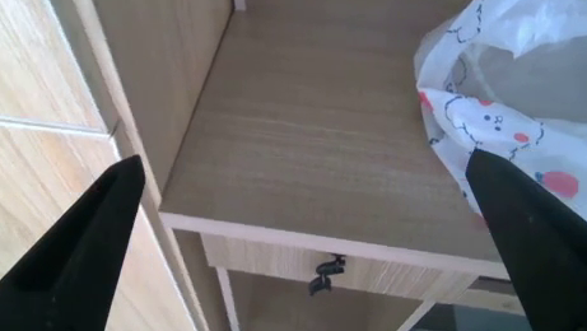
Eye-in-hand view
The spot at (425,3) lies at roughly 25 in from the camera.
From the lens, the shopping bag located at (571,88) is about 20 in away.
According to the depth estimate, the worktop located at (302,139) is 18 in from the camera.
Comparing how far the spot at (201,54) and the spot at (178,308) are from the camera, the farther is the spot at (178,308).
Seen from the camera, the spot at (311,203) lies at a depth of 16 in.
